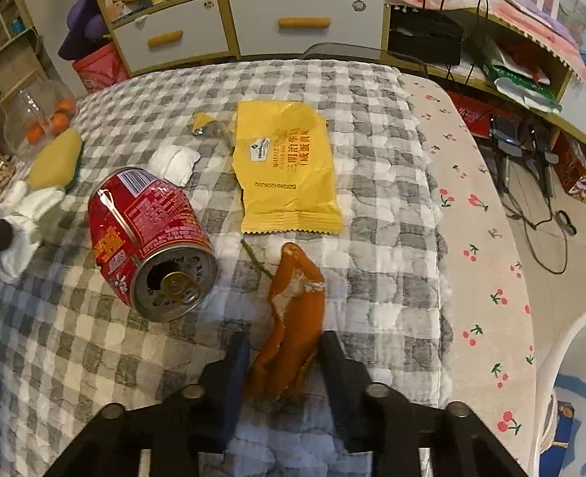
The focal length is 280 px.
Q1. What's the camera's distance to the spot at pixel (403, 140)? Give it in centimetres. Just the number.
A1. 19.5

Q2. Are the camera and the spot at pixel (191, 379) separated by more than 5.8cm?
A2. Yes.

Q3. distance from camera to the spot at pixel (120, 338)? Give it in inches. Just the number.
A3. 5.0

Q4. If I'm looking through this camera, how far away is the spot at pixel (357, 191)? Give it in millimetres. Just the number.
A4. 168

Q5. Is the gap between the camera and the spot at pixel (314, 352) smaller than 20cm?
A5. Yes.

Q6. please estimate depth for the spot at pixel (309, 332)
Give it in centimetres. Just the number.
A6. 11.4

